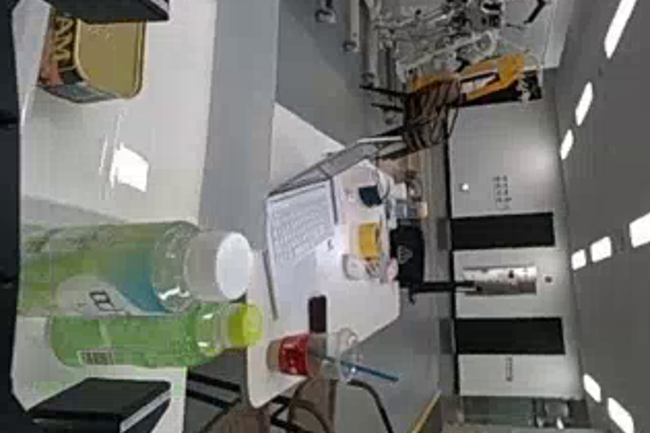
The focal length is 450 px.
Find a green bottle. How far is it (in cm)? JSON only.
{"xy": [180, 339], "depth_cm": 31.0}
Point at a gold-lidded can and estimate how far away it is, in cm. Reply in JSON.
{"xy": [93, 52], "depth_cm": 31.3}
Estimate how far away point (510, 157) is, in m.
9.10
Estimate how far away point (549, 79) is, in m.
8.95
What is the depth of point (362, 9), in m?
4.24
